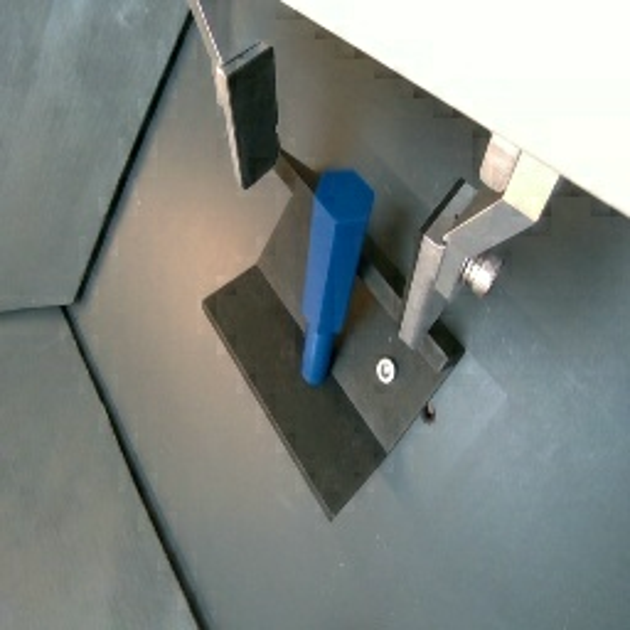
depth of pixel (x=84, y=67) I'd estimate 29.0 cm.
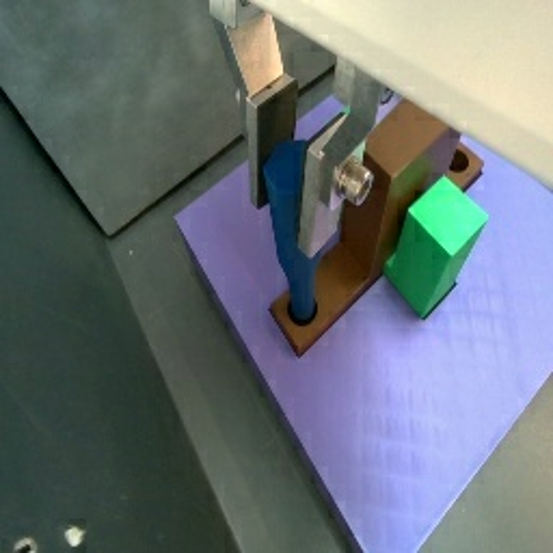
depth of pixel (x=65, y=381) I'd estimate 18.0 cm.
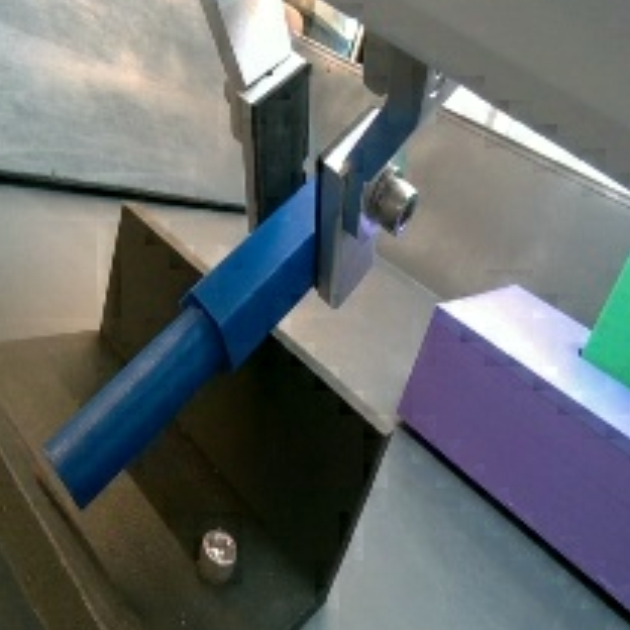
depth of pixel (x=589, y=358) I'd estimate 29.7 cm.
